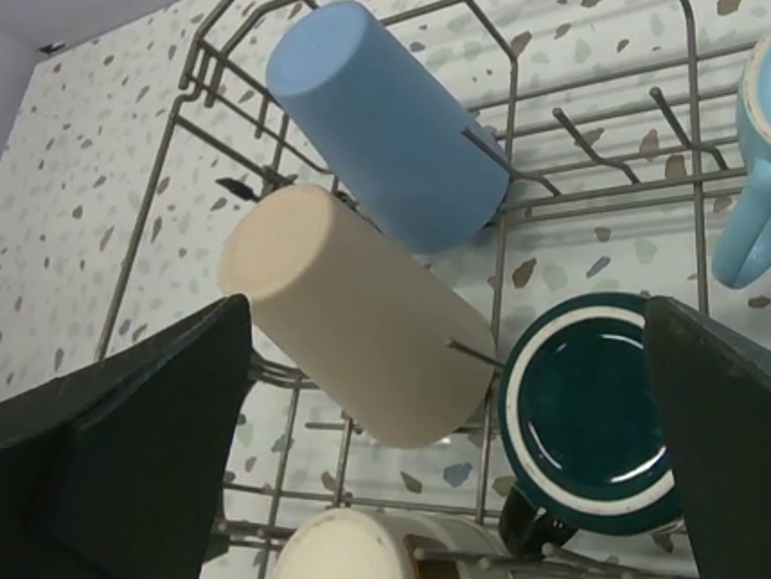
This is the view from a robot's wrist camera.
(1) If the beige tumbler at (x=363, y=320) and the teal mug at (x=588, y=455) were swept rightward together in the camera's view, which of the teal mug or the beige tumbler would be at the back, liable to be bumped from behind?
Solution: The beige tumbler.
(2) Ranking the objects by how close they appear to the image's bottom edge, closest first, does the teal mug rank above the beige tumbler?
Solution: Yes.
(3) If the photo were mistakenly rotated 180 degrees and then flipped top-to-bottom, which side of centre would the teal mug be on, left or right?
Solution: Left.
